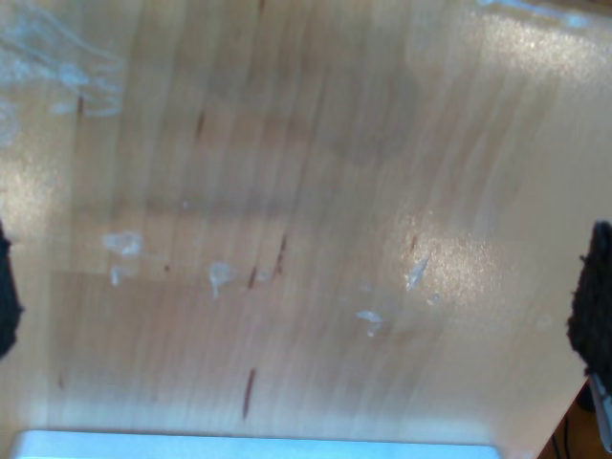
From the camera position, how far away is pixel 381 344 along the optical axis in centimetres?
15.7

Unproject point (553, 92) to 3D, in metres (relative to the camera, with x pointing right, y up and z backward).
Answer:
(0.053, 0.030, -0.128)

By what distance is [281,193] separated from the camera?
0.131 meters

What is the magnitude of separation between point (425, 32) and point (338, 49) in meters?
0.018

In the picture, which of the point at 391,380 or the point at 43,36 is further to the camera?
the point at 391,380

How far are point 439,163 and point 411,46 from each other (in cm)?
2.8

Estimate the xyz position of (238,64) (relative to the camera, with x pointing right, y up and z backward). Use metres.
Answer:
(-0.015, 0.032, -0.116)

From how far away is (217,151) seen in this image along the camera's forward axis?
124 millimetres

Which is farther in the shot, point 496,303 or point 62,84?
point 496,303

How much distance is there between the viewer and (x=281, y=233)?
0.446 feet

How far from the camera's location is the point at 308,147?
0.126 metres

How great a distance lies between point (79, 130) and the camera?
11.8cm

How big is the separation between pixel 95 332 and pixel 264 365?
0.142 ft

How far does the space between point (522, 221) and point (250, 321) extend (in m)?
0.072

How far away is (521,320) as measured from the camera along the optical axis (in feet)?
0.525

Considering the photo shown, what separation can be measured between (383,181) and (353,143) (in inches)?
0.48

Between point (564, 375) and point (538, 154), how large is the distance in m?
0.074

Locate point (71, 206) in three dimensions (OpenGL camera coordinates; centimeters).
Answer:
(-5.2, 0.5, -12.6)

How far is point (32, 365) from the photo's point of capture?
0.474ft

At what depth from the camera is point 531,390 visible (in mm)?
174
